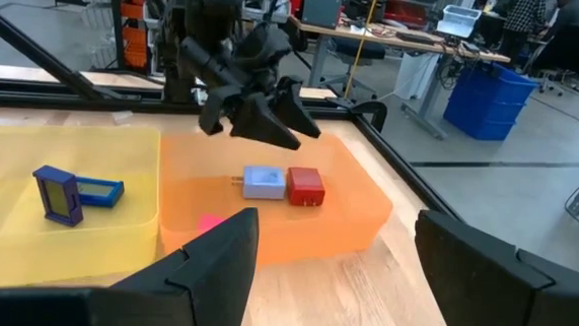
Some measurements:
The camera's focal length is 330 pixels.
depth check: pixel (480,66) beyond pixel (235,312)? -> Yes
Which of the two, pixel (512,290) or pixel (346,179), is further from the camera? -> Pixel (346,179)
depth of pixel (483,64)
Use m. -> 2.789 m
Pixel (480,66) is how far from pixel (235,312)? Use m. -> 3.328 m
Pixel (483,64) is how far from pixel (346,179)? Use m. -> 2.953 m
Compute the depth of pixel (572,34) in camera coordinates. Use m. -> 3.949 m
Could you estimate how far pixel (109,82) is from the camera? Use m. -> 0.666 m
